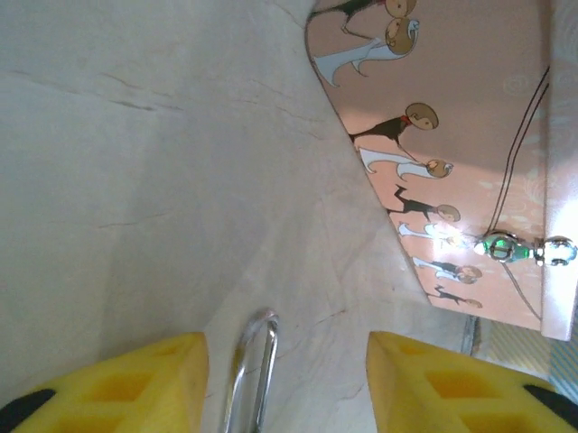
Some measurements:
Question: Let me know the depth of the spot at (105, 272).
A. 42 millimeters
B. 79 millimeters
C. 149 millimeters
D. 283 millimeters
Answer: B

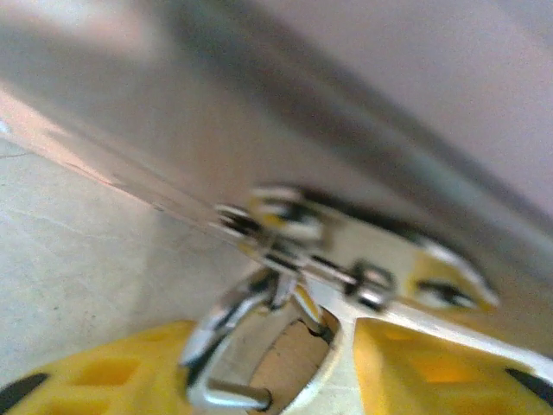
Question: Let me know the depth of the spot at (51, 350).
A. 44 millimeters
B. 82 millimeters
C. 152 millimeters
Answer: B

